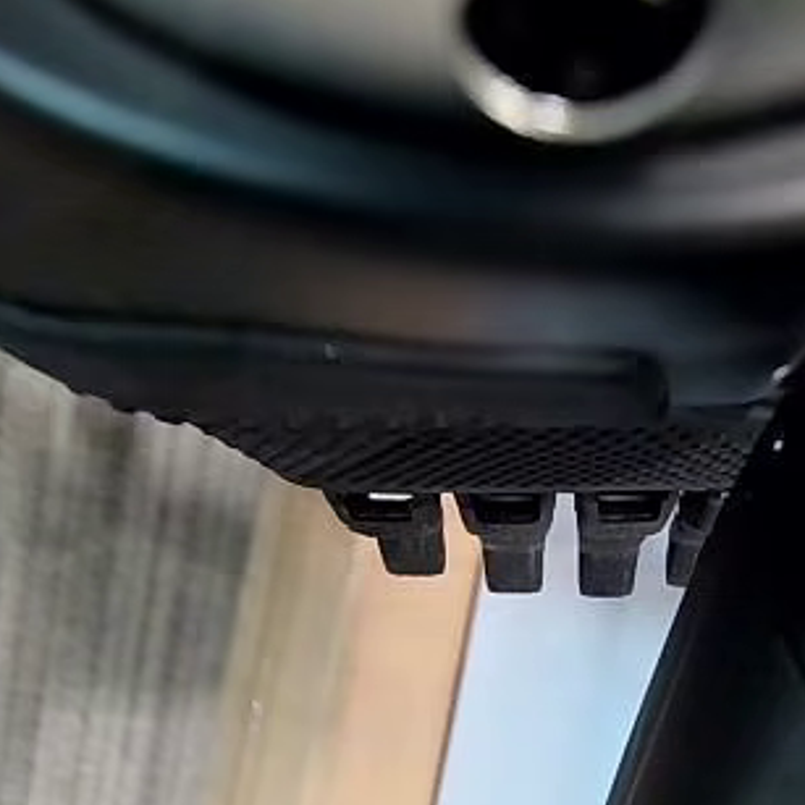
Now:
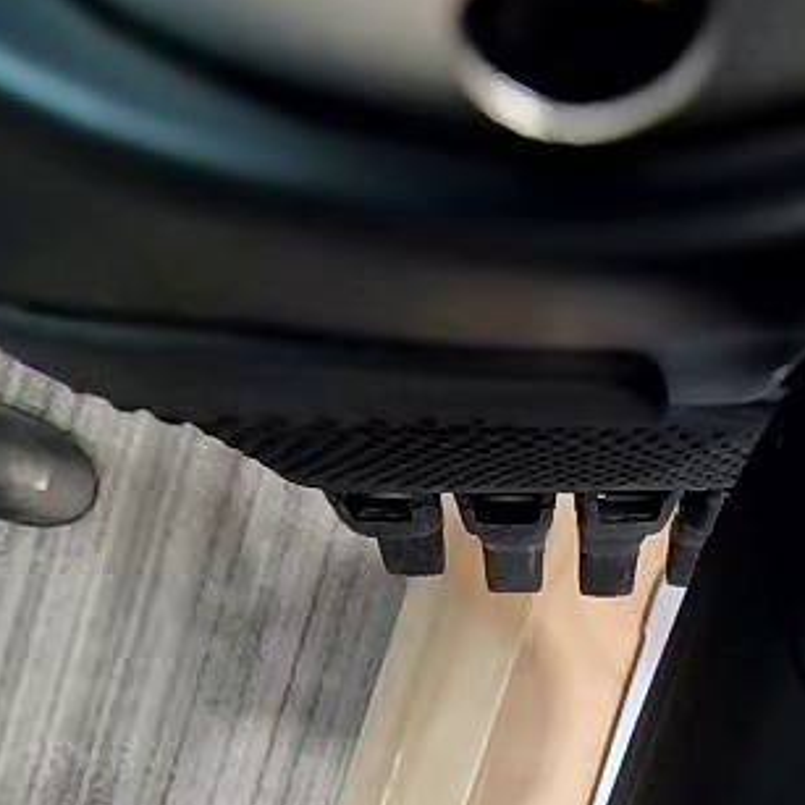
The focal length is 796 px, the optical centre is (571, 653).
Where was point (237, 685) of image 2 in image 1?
[94, 607]
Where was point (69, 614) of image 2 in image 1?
out of view
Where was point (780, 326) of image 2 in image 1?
on the gripper
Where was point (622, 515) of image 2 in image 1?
on the gripper
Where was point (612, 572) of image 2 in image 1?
on the gripper
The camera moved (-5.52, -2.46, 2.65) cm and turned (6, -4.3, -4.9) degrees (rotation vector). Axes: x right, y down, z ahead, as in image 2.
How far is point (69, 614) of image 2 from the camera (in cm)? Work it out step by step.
In image 1: out of view, so can't triangulate
Estimated depth ~ 51.4 cm
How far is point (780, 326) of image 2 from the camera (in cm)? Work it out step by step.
In image 1: it moves with the camera, so can't triangulate
Estimated depth ~ 5.4 cm
